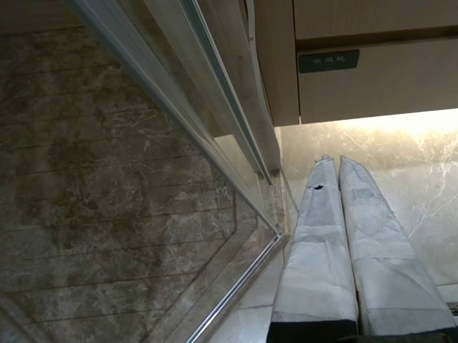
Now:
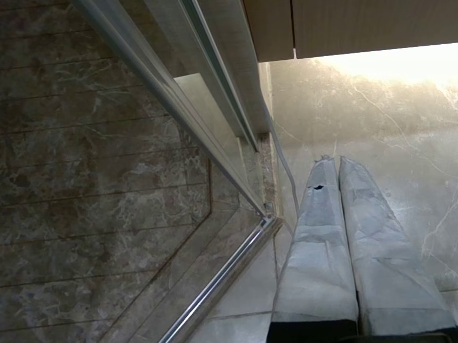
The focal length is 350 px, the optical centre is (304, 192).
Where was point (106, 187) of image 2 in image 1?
[156, 210]
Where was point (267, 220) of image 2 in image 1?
[278, 236]
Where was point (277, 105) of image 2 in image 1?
[285, 147]
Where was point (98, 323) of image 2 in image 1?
[154, 312]
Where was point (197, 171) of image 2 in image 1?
[225, 198]
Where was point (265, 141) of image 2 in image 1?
[277, 176]
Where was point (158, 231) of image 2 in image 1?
[197, 244]
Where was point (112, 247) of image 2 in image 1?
[163, 256]
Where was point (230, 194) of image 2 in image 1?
[250, 216]
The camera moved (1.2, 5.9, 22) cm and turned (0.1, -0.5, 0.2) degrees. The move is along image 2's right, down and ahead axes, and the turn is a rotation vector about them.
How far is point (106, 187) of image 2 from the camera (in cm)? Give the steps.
In image 1: (156, 210)
Lens distortion: small
Without the rotation = (156, 210) rotated by (-0.1, 0.5, -0.2) degrees = (160, 211)
Disparity in x = 160 − 106 = 54 px
Pixels from centre = 160 − 304 = -144 px
Depth = (focal length × move right − pixels from centre × move ahead) ÷ disparity = (350 × 1.2 − (-144) × 22) ÷ 54 = (420 − (-3168)) ÷ 54 = 3588 ÷ 54 = 66.4 cm
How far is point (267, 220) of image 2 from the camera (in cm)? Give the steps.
In image 1: (278, 236)
Lens distortion: small
Without the rotation = (278, 236) rotated by (-0.1, 0.5, -0.2) degrees = (281, 237)
Disparity in y = 237 − 220 = 17 px
Pixels from centre = 237 − 192 = 45 px
Depth = (focal length × move down − pixels from centre × move ahead) ÷ disparity = (350 × 5.9 − 45 × 22) ÷ 17 = (2065 − 990) ÷ 17 = 1075 ÷ 17 = 63.2 cm
